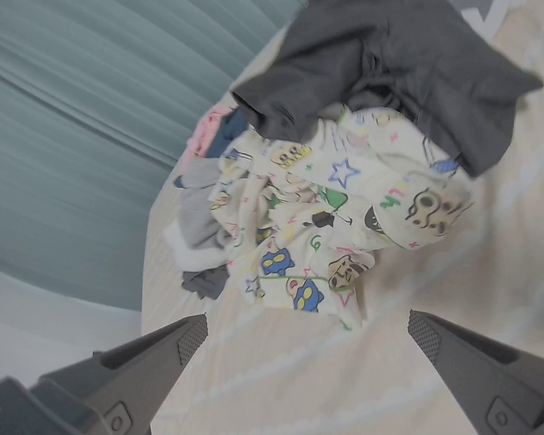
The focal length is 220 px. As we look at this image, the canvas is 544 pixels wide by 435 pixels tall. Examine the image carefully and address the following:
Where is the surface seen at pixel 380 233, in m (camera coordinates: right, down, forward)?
(0.083, 0.013, 0.153)

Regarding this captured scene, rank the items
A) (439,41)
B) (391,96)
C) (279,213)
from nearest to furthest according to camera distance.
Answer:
(439,41) < (391,96) < (279,213)

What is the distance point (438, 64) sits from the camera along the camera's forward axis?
0.354 ft

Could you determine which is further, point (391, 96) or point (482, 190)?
point (391, 96)

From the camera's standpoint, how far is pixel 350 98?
0.173 metres

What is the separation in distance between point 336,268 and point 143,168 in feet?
4.695

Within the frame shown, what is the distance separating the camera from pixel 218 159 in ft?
1.071

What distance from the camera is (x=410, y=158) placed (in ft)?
0.425

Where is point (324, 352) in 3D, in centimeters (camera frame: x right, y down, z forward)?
(4.9, 13.6, 19.1)

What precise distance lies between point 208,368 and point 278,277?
22.4 cm

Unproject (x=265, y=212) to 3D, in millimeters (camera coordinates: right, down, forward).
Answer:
(-8, -6, 273)

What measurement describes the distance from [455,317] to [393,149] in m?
0.136

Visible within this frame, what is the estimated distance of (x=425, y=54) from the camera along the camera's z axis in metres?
0.112

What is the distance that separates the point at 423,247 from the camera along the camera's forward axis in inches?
6.06

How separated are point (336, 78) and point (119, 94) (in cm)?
131.3

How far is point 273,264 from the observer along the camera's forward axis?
0.256m

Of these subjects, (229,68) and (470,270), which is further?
(229,68)

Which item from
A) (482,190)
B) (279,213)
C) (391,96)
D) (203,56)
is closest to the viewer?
(482,190)

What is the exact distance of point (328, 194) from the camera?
0.589 feet

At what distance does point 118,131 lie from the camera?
3.451 ft

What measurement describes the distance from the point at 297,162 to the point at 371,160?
0.253ft

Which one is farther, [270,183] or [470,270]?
[270,183]

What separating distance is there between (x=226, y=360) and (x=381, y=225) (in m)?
0.298
